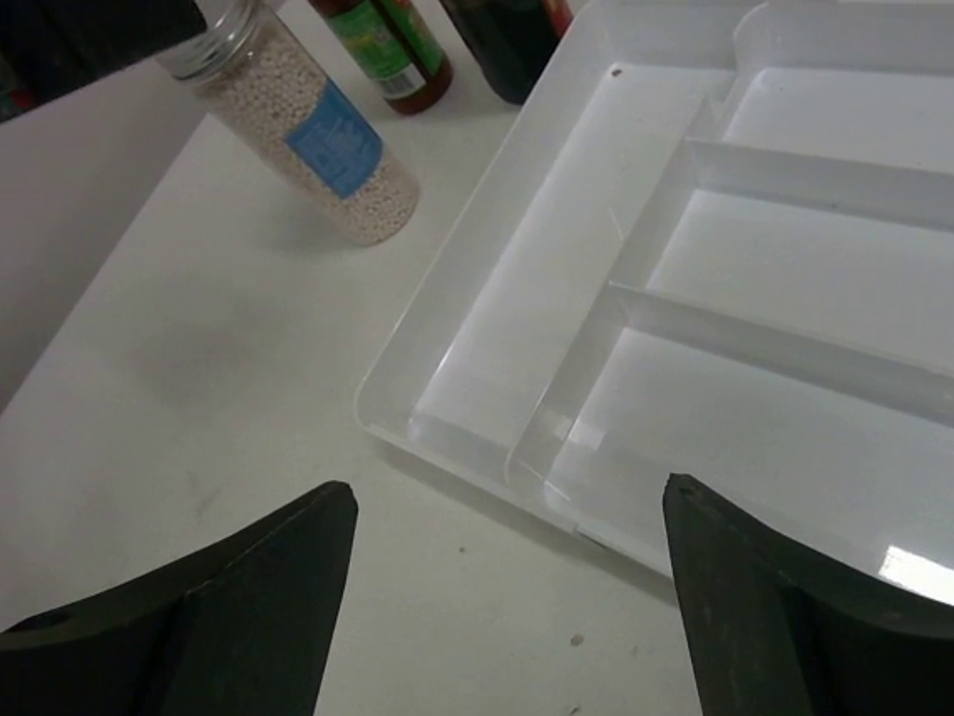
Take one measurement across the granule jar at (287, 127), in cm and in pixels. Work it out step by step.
Actual size ≈ 5.3 cm
Edge pixels: (261, 155), (330, 82)
Size in pixels = √((330 − 261)² + (155 − 82)²) = 100 px
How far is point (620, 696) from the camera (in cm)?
25.6
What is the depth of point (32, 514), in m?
0.468
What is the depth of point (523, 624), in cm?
28.4
